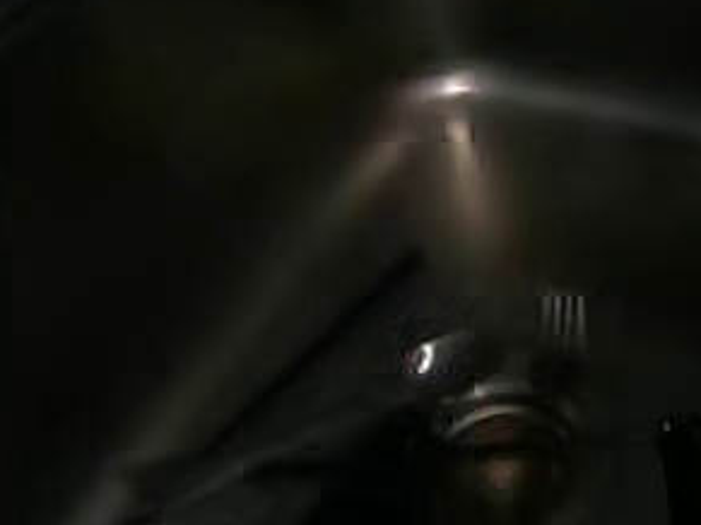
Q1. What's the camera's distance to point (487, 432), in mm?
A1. 459 mm

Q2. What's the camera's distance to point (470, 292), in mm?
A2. 519 mm

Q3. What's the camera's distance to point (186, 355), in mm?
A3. 497 mm

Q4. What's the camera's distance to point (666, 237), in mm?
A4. 512 mm

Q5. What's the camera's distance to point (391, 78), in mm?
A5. 576 mm

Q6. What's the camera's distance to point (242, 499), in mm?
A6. 454 mm

